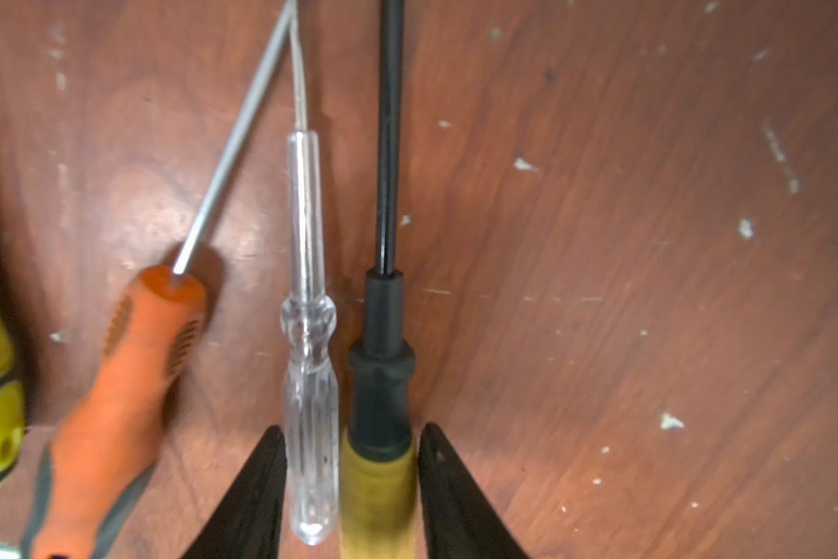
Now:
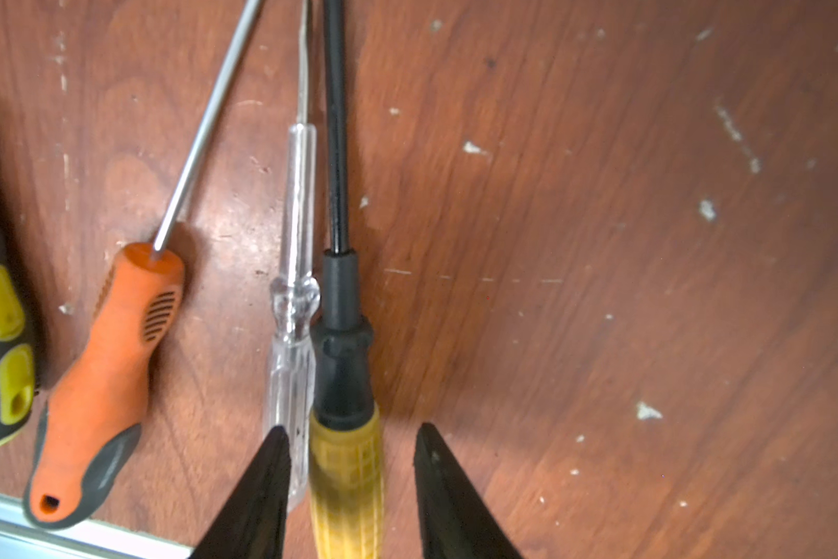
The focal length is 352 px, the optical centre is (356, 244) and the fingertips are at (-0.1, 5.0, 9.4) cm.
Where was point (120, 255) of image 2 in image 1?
[136, 283]
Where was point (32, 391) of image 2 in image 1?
[21, 432]
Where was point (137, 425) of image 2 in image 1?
[152, 465]
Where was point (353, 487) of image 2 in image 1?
[392, 519]
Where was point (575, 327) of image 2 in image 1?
[610, 343]
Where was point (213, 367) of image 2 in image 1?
[231, 395]
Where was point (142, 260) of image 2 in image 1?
[160, 287]
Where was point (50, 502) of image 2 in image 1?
out of view
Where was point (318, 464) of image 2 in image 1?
[354, 496]
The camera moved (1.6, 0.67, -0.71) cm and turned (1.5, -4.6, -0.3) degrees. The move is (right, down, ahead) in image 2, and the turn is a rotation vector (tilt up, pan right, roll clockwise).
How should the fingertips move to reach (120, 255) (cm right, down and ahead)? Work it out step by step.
Match in image 1: (136, 283)
Lens distortion: small
Without the rotation = (136, 283) rotated by (-1.5, 4.6, 0.3) degrees = (173, 289)
Disparity in x = 173 - 120 = 53 px
Pixels from centre = 173 - 356 = -183 px
Depth = (focal length * move right - pixels from centre * move ahead) / disparity = (352 * 1.6 - (-183) * (-0.71)) / 53 = (563.2 - 129.93) / 53 = 433.27 / 53 = 8.2 cm
Right of the camera = (x - centre x) * depth / focal length = (120 - 356) * 8.2 / 352 = -5.5 cm
Down from the camera = (y - centre y) * depth / focal length = (255 - 244) * 8.2 / 352 = 0.3 cm
Offset = (right, down, depth) - fingertips = (-5.5, 0.3, 8.2) - (-0.1, 5.0, 9.4) = (-5.4, -4.7, -1.2) cm
Is that point where the fingertips would close? no
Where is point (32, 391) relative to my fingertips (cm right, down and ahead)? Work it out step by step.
Match in image 1: (21, 432)
Lens distortion: small
Without the rotation = (21, 432) rotated by (-1.5, 4.6, 0.3) degrees = (66, 429)
Disparity in y = 429 - 391 = 38 px
Pixels from centre = 429 - 244 = 185 px
Depth = (focal length * move down - pixels from centre * move ahead) / disparity = (352 * 0.67 - 185 * (-0.71)) / 38 = (235.84 - (-131.35)) / 38 = 367.19 / 38 = 9.7 cm
Right of the camera ≈ -8.9 cm
Down from the camera ≈ 3.8 cm
Offset = (right, down, depth) - fingertips = (-8.9, 3.8, 9.7) - (-0.1, 5.0, 9.4) = (-8.8, -1.2, 0.3) cm
Is that point where the fingertips would close? no
